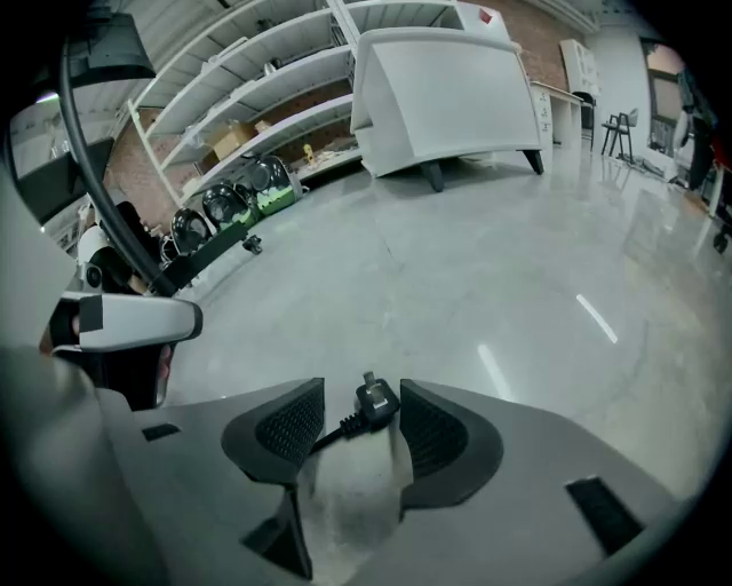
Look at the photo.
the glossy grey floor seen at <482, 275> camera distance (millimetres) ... 162
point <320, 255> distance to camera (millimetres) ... 313
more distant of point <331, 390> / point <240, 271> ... point <240, 271>
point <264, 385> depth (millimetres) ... 151
